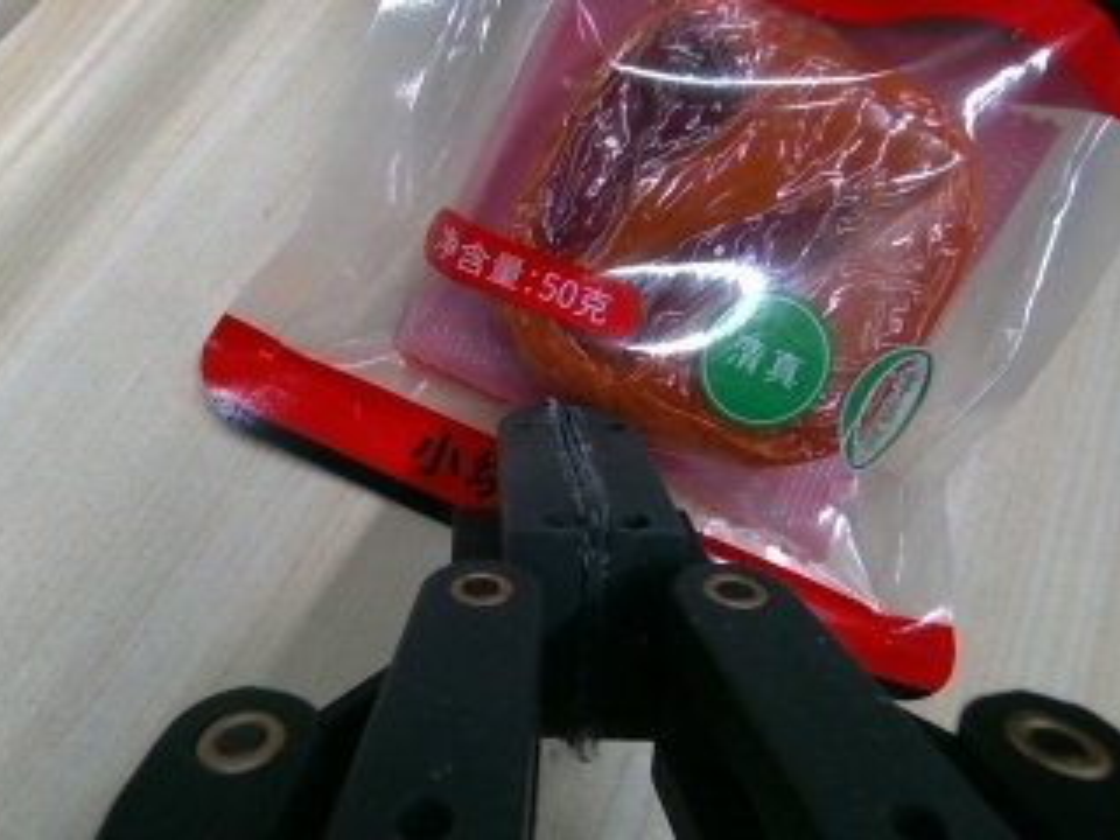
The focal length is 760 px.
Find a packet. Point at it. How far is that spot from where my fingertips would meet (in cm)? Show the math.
Where the fingertips would meet: pixel (558, 471), depth ≈ 11.4 cm
Packet: pixel (736, 218), depth ≈ 10.0 cm
Ahead = object depth − fingertip depth = 10.0 − 11.4 = -1.4 cm
Right of the fingertips ≈ 2.2 cm
Down from the fingertips ≈ -3.4 cm
Distance = √(ahead² + right² + down²) = √((-1.4)² + 2.2² + (-3.4)²) = 4.3 cm
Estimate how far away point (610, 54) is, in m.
0.104
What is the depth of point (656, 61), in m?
0.102
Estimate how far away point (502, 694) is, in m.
0.054
